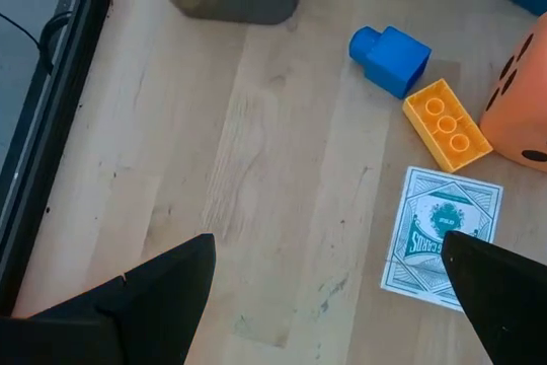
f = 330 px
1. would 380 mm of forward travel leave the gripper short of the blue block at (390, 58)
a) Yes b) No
b)
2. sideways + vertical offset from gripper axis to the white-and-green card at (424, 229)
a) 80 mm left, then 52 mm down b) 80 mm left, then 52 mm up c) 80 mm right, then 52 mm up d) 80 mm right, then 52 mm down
d)
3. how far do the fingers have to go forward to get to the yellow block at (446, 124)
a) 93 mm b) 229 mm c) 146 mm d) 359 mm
c)
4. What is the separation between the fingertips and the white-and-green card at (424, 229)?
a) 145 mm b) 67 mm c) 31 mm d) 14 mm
a)
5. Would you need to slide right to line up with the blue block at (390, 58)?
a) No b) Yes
b)
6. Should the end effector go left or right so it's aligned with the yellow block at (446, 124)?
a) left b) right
b)
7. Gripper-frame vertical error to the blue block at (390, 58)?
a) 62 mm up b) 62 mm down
a)
